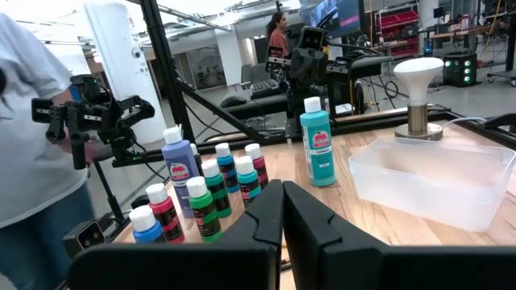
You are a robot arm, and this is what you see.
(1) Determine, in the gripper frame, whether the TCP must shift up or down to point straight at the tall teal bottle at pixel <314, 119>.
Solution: down
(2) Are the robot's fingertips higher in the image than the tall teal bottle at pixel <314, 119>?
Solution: Nope.
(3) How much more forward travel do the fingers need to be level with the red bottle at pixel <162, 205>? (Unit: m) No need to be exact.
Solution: 0.23
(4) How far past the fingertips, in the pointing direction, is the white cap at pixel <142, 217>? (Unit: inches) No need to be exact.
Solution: 7
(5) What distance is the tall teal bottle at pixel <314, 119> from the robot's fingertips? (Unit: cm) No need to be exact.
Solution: 35
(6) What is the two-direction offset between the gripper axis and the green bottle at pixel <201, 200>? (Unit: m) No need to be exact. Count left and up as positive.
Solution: 0.09, -0.15
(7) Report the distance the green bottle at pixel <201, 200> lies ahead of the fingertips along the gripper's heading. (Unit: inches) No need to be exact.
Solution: 9
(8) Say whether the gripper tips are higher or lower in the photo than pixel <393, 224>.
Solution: Higher.
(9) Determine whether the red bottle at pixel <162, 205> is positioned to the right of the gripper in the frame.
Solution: Nope.
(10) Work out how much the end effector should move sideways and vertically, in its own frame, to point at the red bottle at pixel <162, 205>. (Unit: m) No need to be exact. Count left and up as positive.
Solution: 0.15, -0.16
